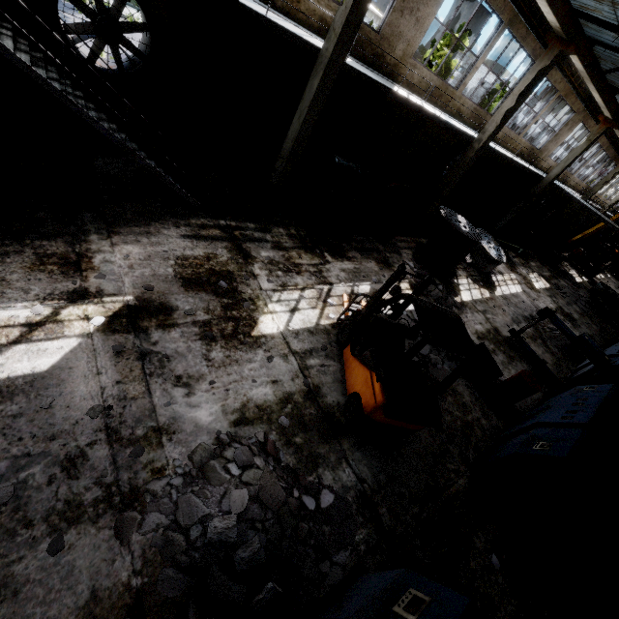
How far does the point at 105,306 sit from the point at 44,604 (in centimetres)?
375

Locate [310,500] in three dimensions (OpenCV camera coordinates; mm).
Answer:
(22, 2859, 4633)

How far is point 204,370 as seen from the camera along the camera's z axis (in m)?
5.26

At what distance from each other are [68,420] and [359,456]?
4.45m

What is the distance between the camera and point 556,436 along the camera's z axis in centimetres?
614

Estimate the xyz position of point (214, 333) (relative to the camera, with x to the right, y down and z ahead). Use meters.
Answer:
(-1.80, 0.45, 5.83)

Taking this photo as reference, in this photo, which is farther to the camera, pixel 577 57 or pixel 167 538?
pixel 577 57

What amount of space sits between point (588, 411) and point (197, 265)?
9143 mm

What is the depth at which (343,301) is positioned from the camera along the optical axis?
828 cm

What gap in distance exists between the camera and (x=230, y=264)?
7.27 metres

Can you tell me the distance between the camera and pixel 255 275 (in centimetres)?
743

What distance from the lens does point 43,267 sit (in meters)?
5.14

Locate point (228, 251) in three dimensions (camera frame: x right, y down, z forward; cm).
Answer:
(-196, -140, 753)

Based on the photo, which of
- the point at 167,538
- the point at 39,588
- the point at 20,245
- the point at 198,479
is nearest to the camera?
the point at 39,588

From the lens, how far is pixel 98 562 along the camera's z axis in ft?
10.8

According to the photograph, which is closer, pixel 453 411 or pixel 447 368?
pixel 453 411

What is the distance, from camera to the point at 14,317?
14.7 ft

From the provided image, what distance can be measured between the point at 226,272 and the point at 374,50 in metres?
10.4

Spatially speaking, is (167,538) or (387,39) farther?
(387,39)

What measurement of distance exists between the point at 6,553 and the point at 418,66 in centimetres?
1714

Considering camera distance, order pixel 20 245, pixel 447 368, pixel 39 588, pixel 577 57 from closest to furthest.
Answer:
pixel 39 588 → pixel 20 245 → pixel 447 368 → pixel 577 57

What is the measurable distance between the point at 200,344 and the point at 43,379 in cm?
216

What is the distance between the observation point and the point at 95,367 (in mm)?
4527
